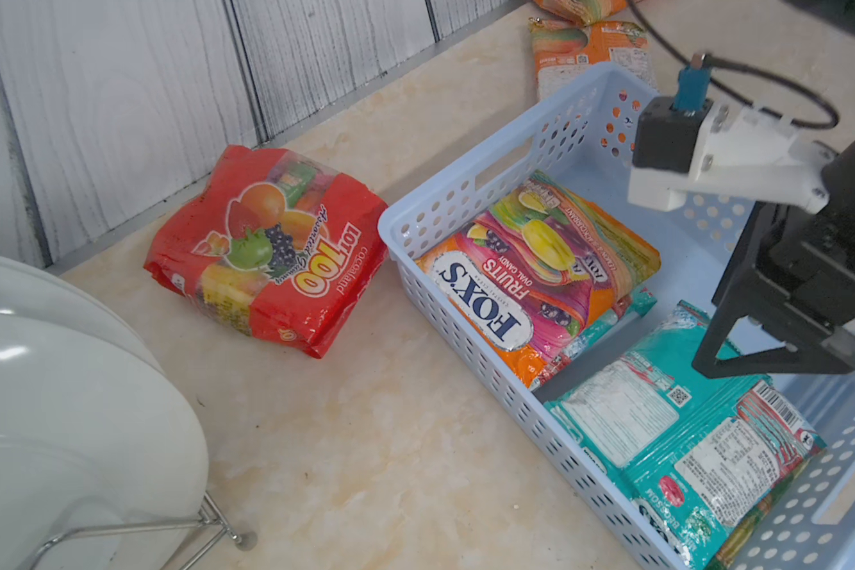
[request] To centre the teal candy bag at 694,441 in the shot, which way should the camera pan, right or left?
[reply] right
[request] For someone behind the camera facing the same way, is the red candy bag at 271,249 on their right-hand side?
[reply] no
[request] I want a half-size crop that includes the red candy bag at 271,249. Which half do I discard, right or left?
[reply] right
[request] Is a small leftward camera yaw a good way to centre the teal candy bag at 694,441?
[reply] no
